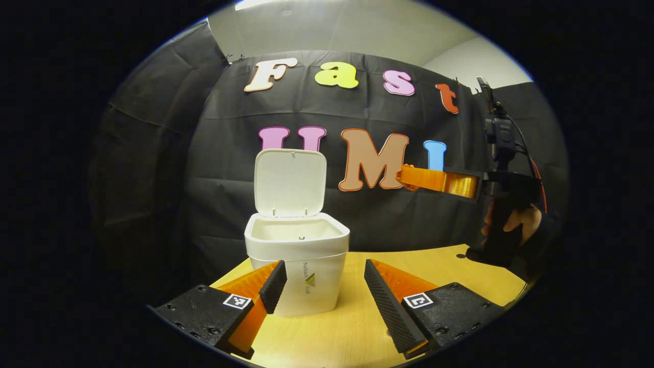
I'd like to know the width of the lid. 187 millimeters.
